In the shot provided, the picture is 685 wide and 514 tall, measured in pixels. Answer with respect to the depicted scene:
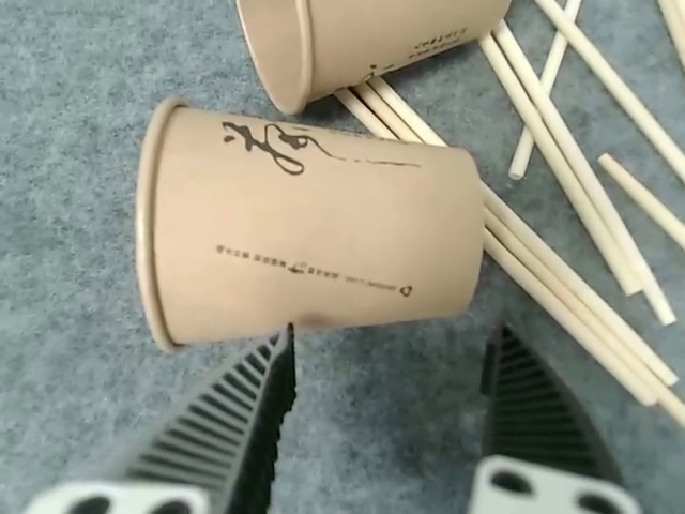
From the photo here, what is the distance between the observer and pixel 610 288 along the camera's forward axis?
17.4cm

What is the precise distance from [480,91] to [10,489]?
8.97 inches

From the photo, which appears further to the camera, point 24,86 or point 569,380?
point 24,86

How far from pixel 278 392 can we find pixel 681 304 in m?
0.149

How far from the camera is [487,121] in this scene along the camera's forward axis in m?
0.194

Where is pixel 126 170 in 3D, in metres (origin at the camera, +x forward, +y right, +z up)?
(0.197, -0.087, 0.035)

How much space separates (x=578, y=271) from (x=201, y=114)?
0.456 ft

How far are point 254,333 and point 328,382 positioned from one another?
0.145ft

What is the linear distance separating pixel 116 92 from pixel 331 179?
0.135 meters

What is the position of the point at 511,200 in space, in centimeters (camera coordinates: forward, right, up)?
(18.5, 6.5, 2.2)

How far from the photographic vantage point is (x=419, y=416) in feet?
0.538

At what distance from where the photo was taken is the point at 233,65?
0.208 m

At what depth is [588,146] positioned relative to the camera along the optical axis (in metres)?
0.189

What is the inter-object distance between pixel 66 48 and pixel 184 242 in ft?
0.520

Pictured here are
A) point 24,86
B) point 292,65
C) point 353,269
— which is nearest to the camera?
point 353,269

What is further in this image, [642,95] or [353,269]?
[642,95]

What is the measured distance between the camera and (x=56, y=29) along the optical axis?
8.65 inches

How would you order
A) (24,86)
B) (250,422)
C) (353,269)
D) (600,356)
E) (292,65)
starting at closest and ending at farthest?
(250,422) < (353,269) < (600,356) < (292,65) < (24,86)

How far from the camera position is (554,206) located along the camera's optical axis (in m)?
0.183

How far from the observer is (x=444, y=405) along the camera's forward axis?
16.5 centimetres

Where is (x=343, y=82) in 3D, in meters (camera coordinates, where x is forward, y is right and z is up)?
(0.168, 0.001, 0.061)

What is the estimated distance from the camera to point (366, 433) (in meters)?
0.163
